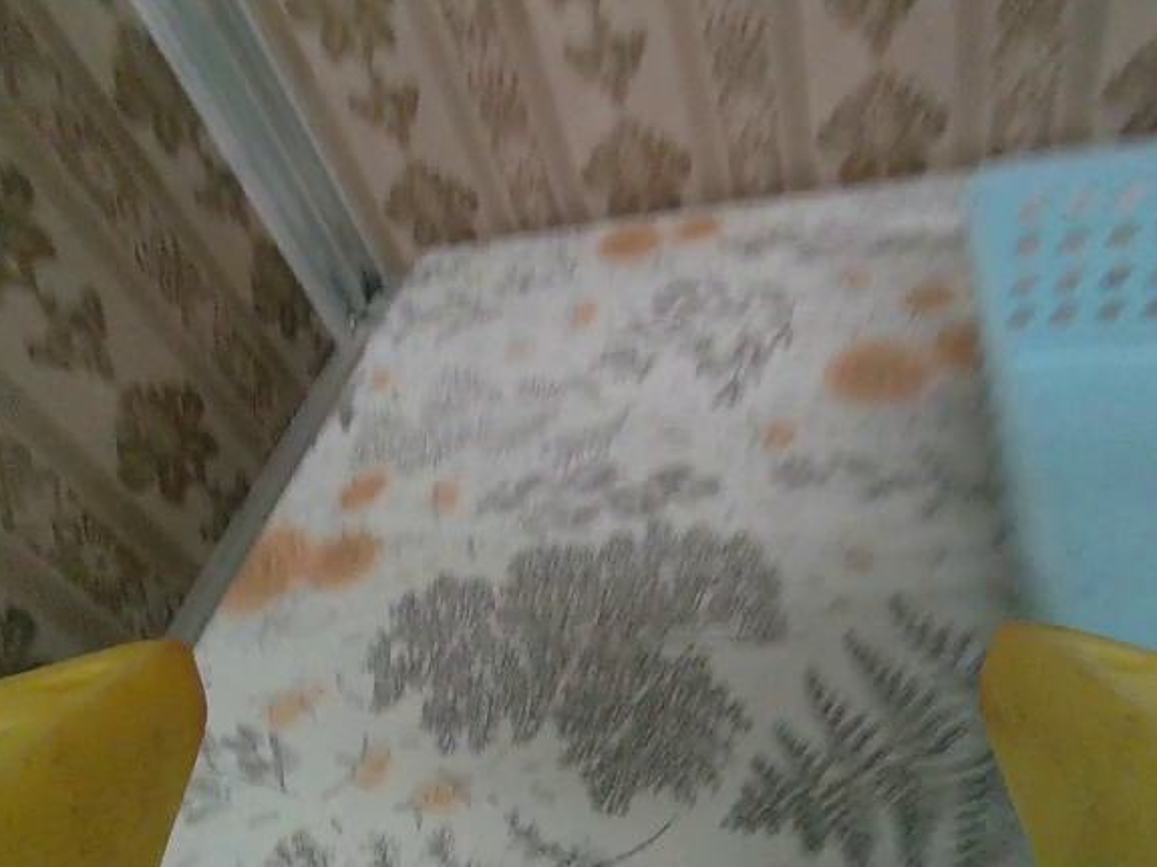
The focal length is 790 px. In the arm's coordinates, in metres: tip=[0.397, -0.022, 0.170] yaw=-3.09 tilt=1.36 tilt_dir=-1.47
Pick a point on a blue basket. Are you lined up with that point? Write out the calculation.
Blue basket: pixel (1093, 278)
Where the gripper would land if it went straight down: below the picture
Offset right in the picture ~ 0.164 m
Offset up in the picture ~ 0.192 m
Picture right, in the arm's axes = (cos(yaw), sin(yaw)) = (cos(-3.09), sin(-3.09)) = (-0.999, -0.052)
Picture up, in the arm's axes = (-sin(yaw), cos(yaw)) = (0.052, -0.999)
Move = offset right * picture right + offset up * picture up = 0.164 * (-0.999, -0.052) + 0.192 * (0.052, -0.999) = (-0.154, -0.200) m
Target = tip + move = (0.397, -0.022) + (-0.154, -0.200) = (0.243, -0.222) m
Distance to move = sqrt((-0.154)**2 + (-0.200)**2) = 0.252 m
Lined up (within 0.02 m)? 0.252 >= 0.02, so no
